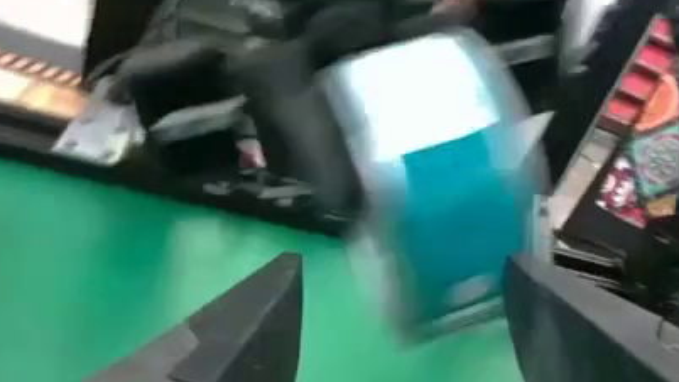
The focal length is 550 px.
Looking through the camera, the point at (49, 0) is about 307.8 centimetres away.
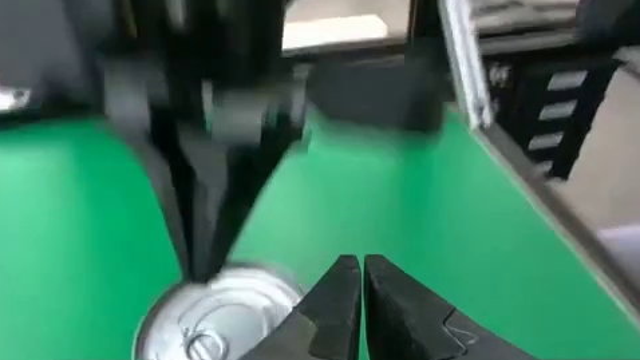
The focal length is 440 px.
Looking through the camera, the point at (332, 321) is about 6.8 centimetres away.
